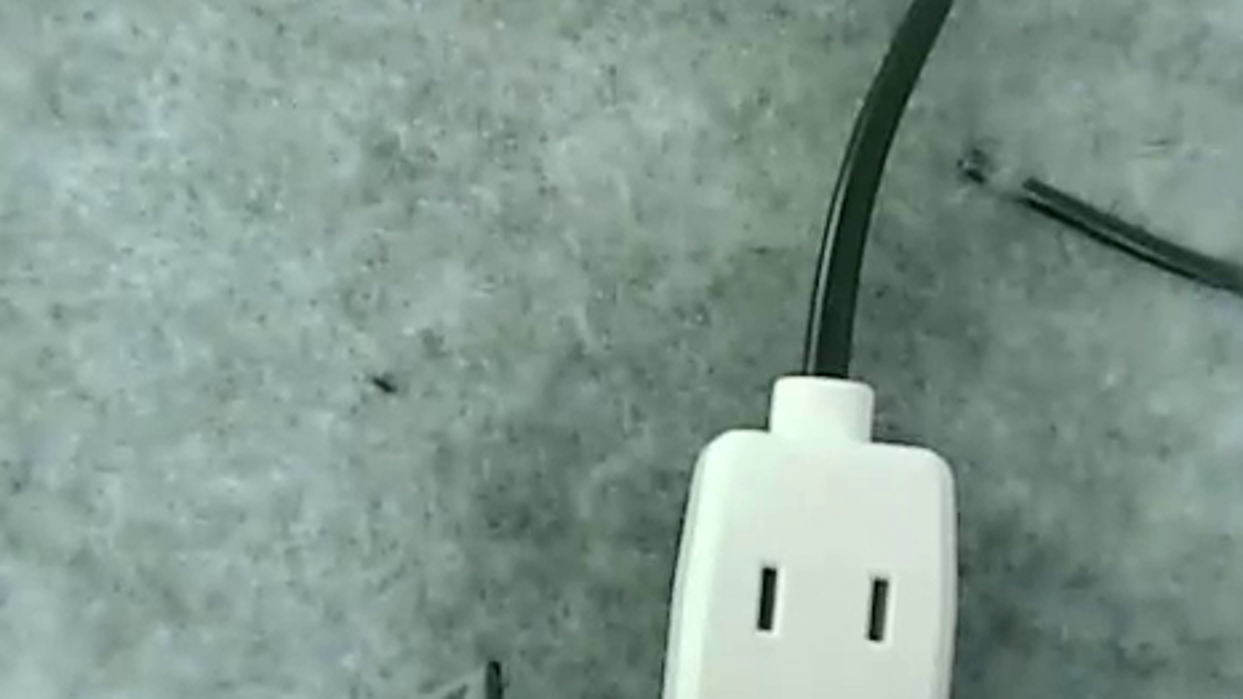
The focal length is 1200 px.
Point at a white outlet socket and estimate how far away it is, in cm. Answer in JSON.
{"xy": [809, 665], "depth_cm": 12.2}
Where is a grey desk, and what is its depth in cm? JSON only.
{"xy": [132, 252], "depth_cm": 15.1}
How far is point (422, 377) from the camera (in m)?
0.150
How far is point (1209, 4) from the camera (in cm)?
15.3
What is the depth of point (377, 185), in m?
0.151
